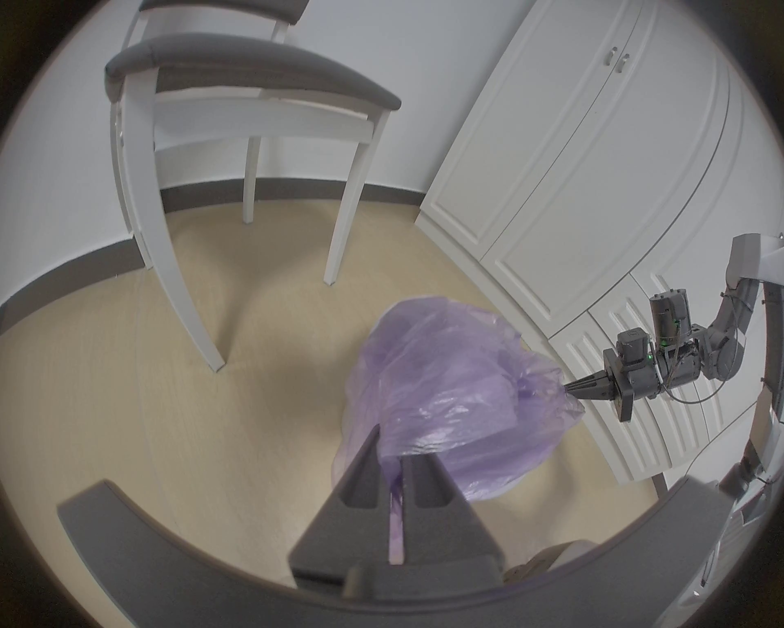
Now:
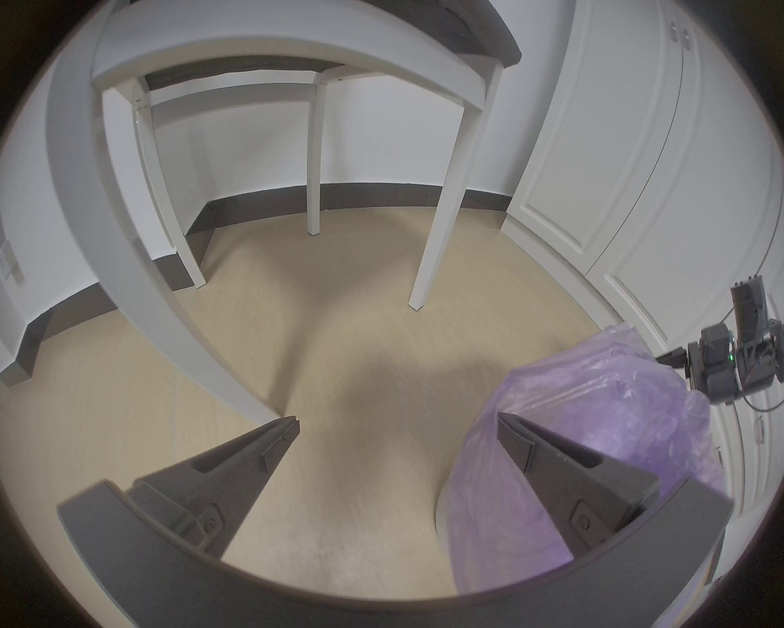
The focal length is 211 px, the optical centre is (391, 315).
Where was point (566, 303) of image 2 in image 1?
[463, 284]
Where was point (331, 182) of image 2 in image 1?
[266, 176]
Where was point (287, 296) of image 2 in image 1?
[226, 274]
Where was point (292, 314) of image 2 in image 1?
[230, 288]
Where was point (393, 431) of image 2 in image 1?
[308, 369]
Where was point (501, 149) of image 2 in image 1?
[423, 153]
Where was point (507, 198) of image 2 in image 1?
[423, 195]
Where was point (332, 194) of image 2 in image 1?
[266, 186]
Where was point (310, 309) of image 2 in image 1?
[245, 284]
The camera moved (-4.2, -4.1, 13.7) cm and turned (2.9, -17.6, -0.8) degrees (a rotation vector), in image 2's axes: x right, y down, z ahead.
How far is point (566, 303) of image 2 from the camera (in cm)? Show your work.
In image 1: (463, 284)
Lens distortion: too large to triangulate
Depth ≈ 56.7 cm
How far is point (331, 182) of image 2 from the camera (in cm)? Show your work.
In image 1: (266, 176)
Lens distortion: too large to triangulate
Depth ≈ 61.1 cm
